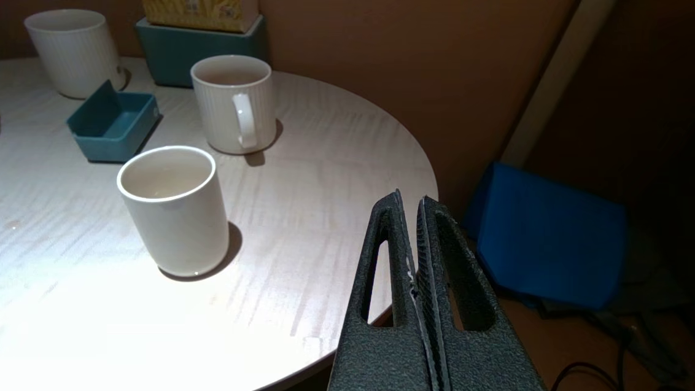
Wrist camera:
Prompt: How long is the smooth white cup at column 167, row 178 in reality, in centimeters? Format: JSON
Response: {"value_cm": 11.7}

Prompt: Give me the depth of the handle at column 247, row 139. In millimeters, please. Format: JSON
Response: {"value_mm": 474}

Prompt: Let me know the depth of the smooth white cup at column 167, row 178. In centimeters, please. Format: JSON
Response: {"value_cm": 35.0}

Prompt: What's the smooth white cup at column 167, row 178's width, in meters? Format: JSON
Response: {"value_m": 0.071}

